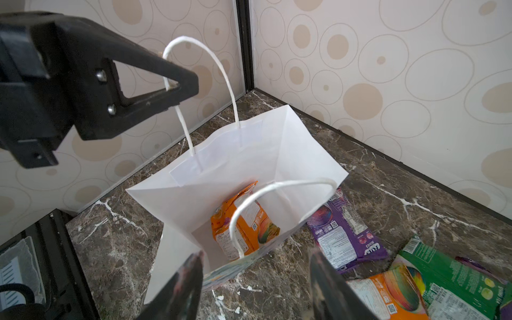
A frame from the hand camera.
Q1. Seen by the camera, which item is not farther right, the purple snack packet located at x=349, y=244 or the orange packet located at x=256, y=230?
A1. the orange packet

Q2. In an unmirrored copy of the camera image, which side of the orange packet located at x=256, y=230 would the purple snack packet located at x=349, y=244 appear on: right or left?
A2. right

